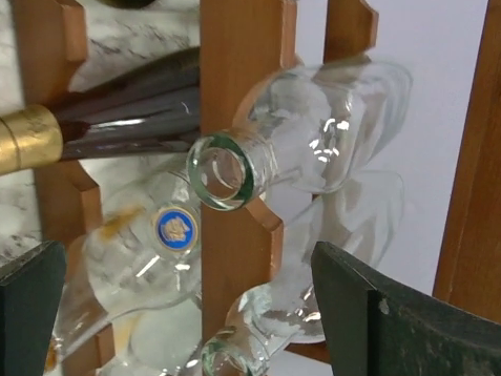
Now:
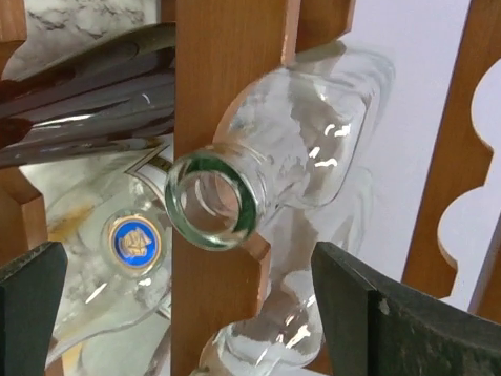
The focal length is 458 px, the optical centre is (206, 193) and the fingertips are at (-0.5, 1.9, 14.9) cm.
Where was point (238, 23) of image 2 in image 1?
[246, 37]
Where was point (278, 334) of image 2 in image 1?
[297, 308]
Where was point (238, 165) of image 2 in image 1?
[245, 145]
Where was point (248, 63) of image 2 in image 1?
[255, 68]
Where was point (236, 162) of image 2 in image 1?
[244, 143]
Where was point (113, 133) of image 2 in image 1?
[159, 136]
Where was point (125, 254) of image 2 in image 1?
[167, 238]
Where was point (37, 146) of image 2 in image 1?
[94, 143]
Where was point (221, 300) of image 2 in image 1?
[241, 267]
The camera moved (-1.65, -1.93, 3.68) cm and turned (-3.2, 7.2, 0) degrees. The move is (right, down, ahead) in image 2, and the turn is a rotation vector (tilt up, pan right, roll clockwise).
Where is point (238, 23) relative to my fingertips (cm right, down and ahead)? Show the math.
Same point in image 1: (246, 37)
Lens distortion: small
Corrected for the turn = (246, 37) rotated by (3.2, -7.2, 0) degrees = (189, 8)
Disparity in x = 189 - 238 = -49 px
Pixels from centre = 189 - 206 = -17 px
Depth = (focal length · move right - pixels from centre · move ahead) / disparity = (458 · (-1.65) - (-17) · 3.68) / (-49) = (-755.7 - (-62.56)) / (-49) = -693.14 / (-49) = 14.1 cm
Right of the camera = (x - centre x) · depth / focal length = (238 - 206) · 14.1 / 458 = 1.0 cm
Down from the camera = (y - centre y) · depth / focal length = (23 - 193) · 14.1 / 458 = -5.2 cm
From the fingertips = (right, down, depth) - fingertips = (1.0, -5.2, 14.1) - (-0.5, 1.9, 14.9) = (1.5, -7.1, -0.8) cm
Between the fingers? no
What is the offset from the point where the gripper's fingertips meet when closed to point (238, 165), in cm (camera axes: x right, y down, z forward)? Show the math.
Same point in image 1: (245, 145)
Lens distortion: small
Corrected for the turn = (245, 145) rotated by (3.2, -7.2, 0) degrees = (187, 119)
Disparity in x = 187 - 238 = -51 px
Pixels from centre = 187 - 206 = -19 px
Depth = (focal length · move right - pixels from centre · move ahead) / disparity = (458 · (-1.65) - (-19) · 3.68) / (-51) = (-755.7 - (-69.92)) / (-51) = -685.78 / (-51) = 13.4 cm
Right of the camera = (x - centre x) · depth / focal length = (238 - 206) · 13.4 / 458 = 0.9 cm
Down from the camera = (y - centre y) · depth / focal length = (165 - 193) · 13.4 / 458 = -0.8 cm
From the fingertips = (right, down, depth) - fingertips = (0.9, -0.8, 13.4) - (-0.5, 1.9, 14.9) = (1.4, -2.7, -1.5) cm
Between the fingers? no
